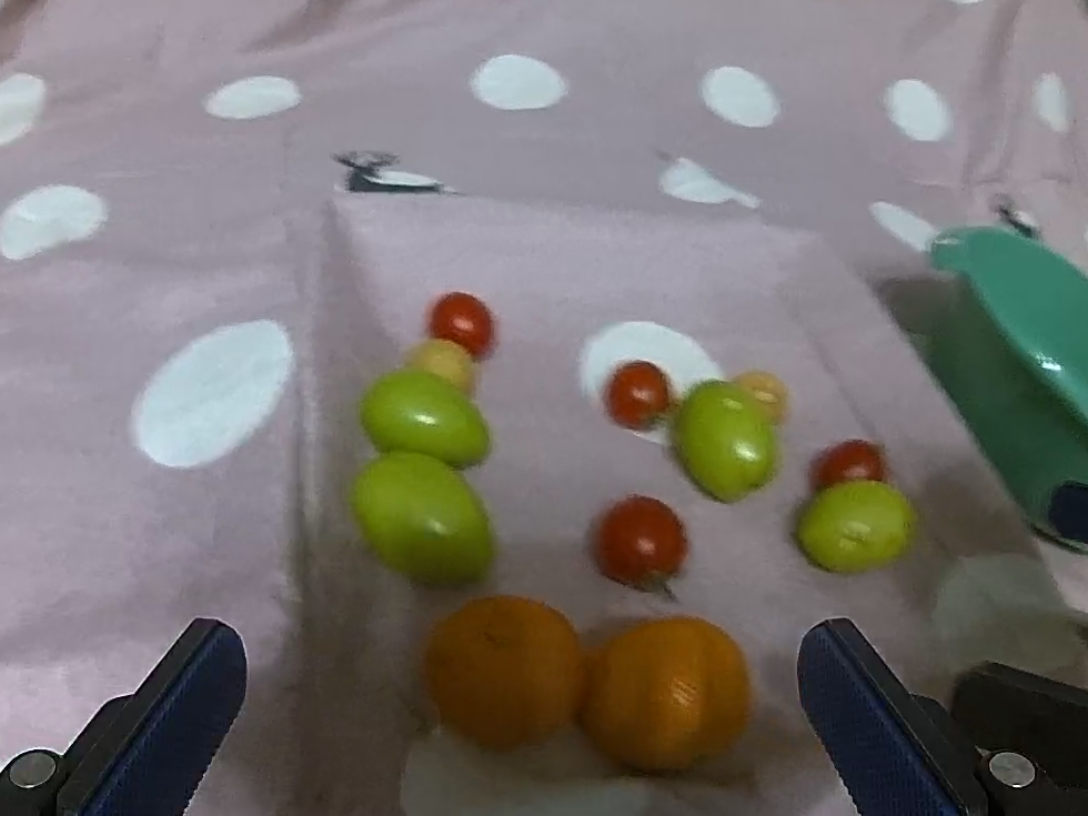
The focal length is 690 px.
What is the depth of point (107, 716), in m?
0.073
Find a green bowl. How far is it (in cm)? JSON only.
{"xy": [1039, 383], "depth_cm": 22.9}
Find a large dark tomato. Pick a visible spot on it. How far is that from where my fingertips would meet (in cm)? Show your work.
Where the fingertips would meet: pixel (524, 605), depth ≈ 13.1 cm
Large dark tomato: pixel (638, 539), depth ≈ 21.6 cm
Ahead = object depth - fingertip depth = 21.6 - 13.1 = 8.5 cm
Right of the fingertips ≈ 3.7 cm
Down from the fingertips ≈ 0.1 cm
Straight-line distance = √(ahead² + right² + down²) = √(8.5² + 3.7² + 0.1²) = 9.3 cm
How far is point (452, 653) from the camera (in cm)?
17.2
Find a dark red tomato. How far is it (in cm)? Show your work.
Pixel: (460, 318)
Edges: (432, 307), (494, 336)
Size in the image = √((494 - 432)² + (336 - 307)²) = 68 px
Real size ≈ 2.8 cm
Depth = focal length · real size / size in the image = 690 · 2.8 / 68 = 28.4 cm
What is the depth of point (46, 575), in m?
0.184
